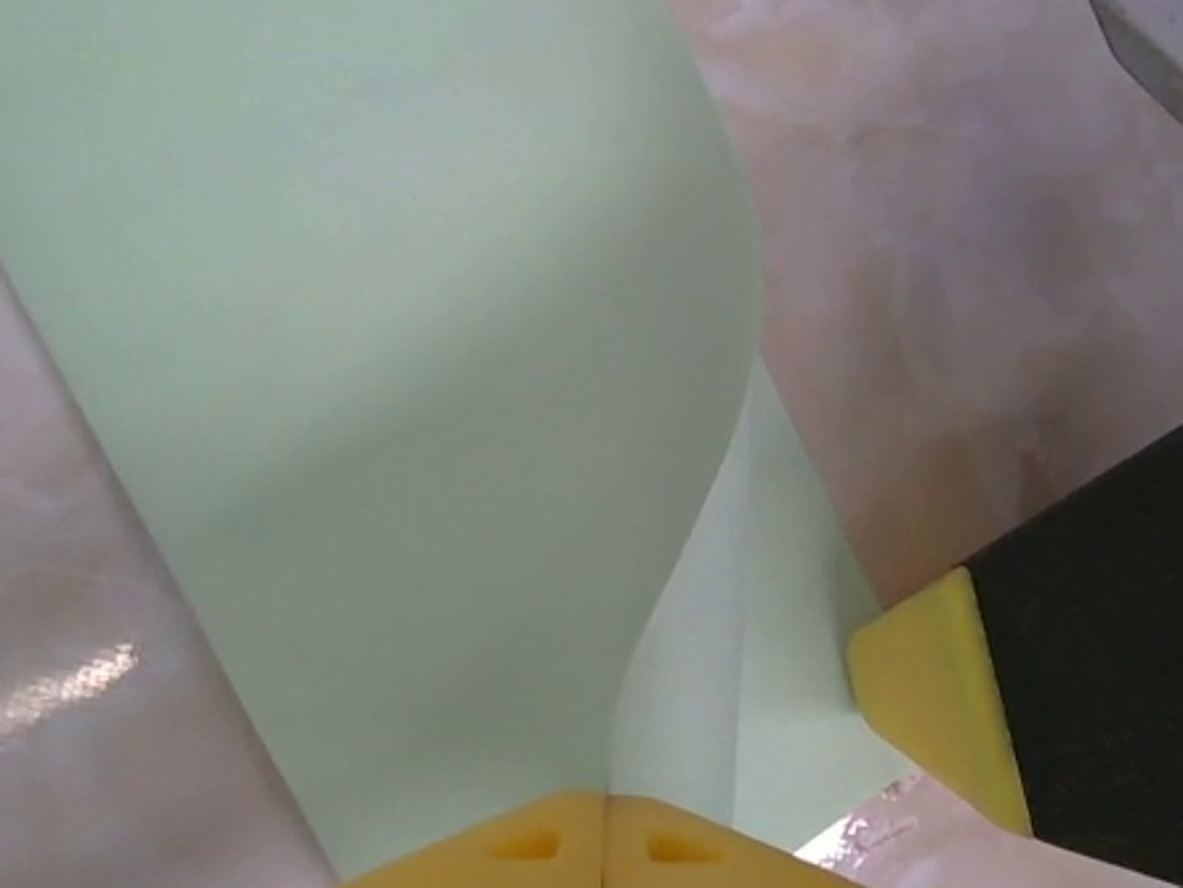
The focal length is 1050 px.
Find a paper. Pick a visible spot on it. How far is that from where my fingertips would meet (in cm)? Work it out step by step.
Where the fingertips would meet: pixel (605, 848), depth ≈ 9.4 cm
Paper: pixel (322, 118), depth ≈ 15.3 cm
Ahead = object depth - fingertip depth = 15.3 - 9.4 = 5.9 cm
Right of the fingertips ≈ -4.1 cm
Down from the fingertips ≈ -8.5 cm
Distance = sqrt(ahead^2 + right^2 + down^2) = sqrt(5.9^2 + (-4.1)^2 + (-8.5)^2) = 11.1 cm
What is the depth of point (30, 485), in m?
0.14
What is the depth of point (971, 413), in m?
0.18
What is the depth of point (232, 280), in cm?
14.6
